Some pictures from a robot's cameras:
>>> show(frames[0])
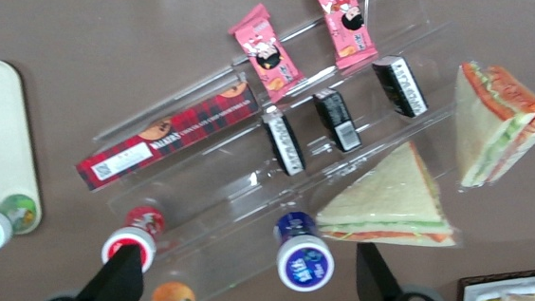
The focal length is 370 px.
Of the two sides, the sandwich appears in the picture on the right.
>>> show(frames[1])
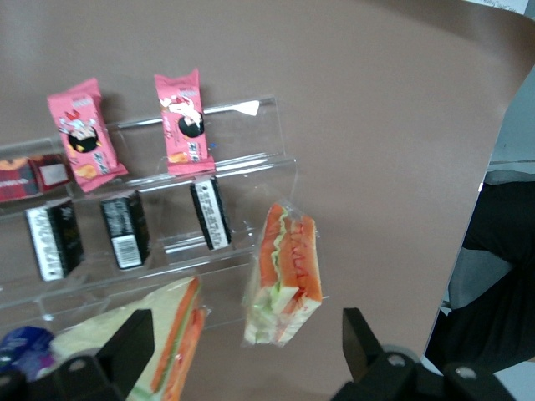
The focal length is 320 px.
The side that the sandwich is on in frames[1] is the left.
